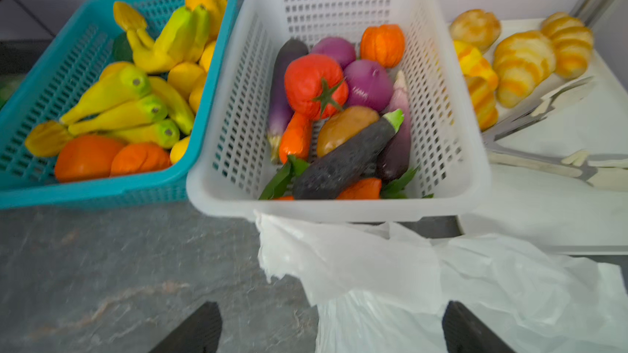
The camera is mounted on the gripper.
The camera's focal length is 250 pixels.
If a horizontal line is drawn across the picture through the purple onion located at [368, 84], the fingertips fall below it.
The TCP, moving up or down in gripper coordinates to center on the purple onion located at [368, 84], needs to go 39mm up.
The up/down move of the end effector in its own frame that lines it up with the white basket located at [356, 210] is 28mm down.
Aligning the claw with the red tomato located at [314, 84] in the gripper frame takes 13mm left and 45mm up.
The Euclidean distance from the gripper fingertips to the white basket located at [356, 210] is 112mm.
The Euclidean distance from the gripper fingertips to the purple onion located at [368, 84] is 285mm.
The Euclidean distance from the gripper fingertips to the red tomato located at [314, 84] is 238mm.
